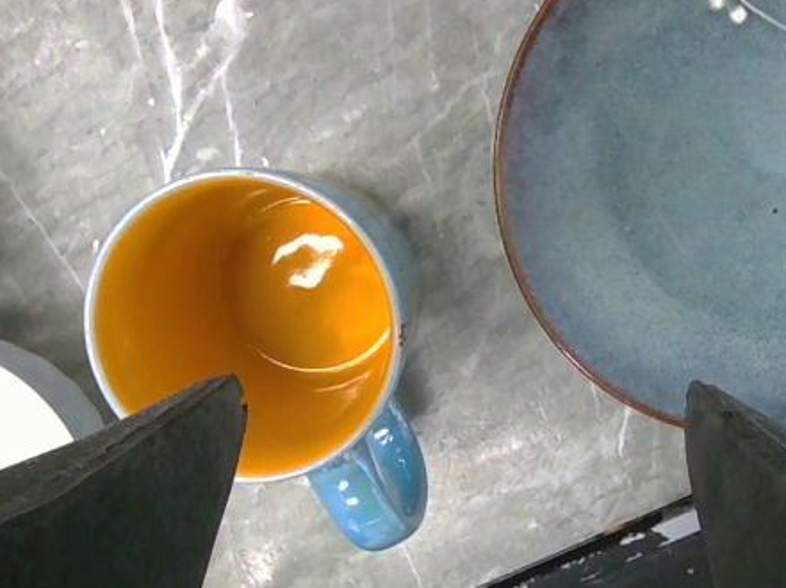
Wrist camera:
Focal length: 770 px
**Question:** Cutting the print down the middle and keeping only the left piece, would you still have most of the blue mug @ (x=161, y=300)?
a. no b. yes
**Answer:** b.

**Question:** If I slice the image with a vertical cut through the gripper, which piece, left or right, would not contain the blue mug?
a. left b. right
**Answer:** b.

